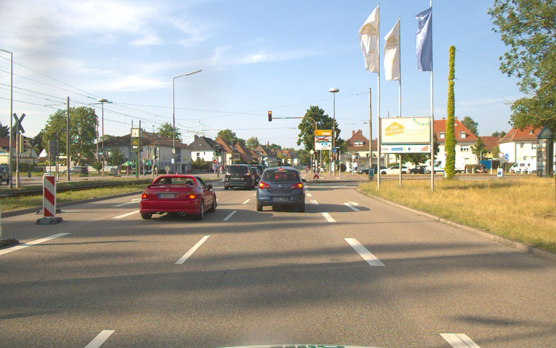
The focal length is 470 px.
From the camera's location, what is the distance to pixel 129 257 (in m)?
7.81

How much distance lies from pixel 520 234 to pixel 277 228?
5561mm

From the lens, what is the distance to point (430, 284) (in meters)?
6.29

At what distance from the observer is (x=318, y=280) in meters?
6.30

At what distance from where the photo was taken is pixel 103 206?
1748 cm

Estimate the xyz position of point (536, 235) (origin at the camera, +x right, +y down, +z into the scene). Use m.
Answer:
(5.56, 1.33, 10.22)

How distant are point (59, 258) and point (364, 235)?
6294mm

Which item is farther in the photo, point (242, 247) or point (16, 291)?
point (242, 247)

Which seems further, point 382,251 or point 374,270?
point 382,251

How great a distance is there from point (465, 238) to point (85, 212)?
11.5 meters

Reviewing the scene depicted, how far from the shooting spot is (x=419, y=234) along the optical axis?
11139 mm

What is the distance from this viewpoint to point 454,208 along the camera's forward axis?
1661cm

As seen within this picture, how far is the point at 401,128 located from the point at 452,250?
20.8 meters

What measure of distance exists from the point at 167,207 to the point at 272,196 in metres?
4.08

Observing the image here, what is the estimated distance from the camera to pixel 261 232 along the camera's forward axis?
10.9 meters

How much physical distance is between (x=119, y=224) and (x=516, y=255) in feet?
30.2

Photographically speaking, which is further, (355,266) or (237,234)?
(237,234)

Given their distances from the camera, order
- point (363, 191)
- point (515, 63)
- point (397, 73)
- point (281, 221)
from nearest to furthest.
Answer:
point (281, 221) < point (515, 63) < point (363, 191) < point (397, 73)

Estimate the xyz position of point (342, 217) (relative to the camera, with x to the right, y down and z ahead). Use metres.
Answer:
(1.86, 1.38, 14.59)

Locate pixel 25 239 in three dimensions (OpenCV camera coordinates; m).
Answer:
(-5.22, 1.32, 9.48)

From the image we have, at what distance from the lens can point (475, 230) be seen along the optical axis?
1167cm

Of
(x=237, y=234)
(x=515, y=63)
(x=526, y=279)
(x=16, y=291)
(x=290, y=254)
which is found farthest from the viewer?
(x=515, y=63)

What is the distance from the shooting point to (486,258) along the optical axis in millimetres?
8202
